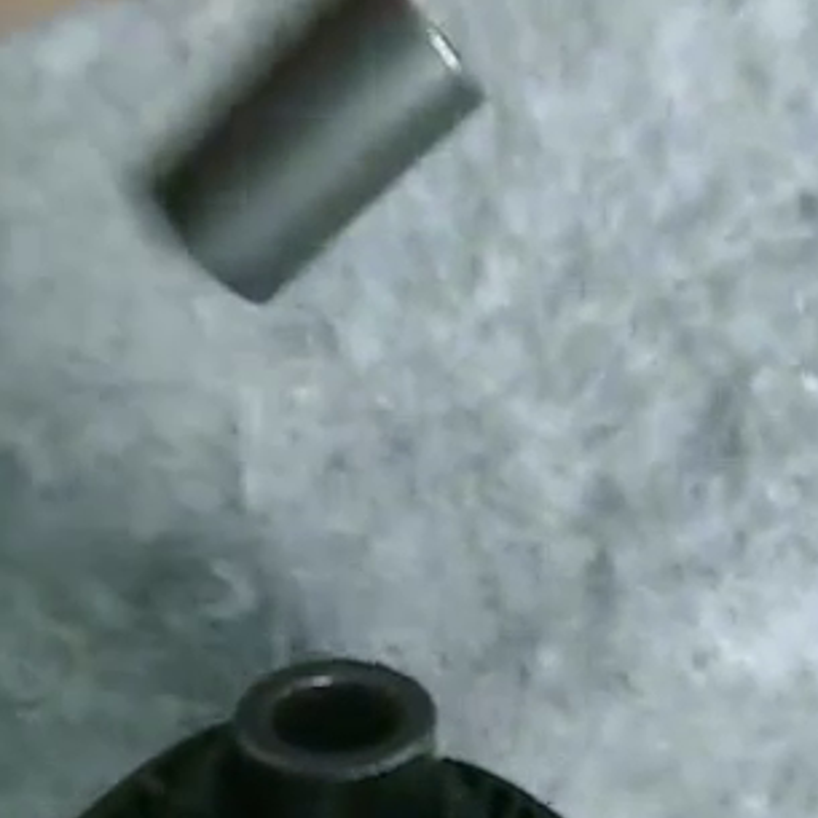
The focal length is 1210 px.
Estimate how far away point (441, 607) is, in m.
0.150
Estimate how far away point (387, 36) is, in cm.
12.4
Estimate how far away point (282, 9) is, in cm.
14.0
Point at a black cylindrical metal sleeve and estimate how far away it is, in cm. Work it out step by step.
Position in the image: (371, 84)
Opposite edges: (194, 252), (436, 27)
Size in the image = sqrt((436 - 194)**2 + (252 - 27)**2) = 330 px
Real size ~ 3.4 cm
Depth = focal length * real size / size in the image = 1210 * 3.4 / 330 = 12.5 cm
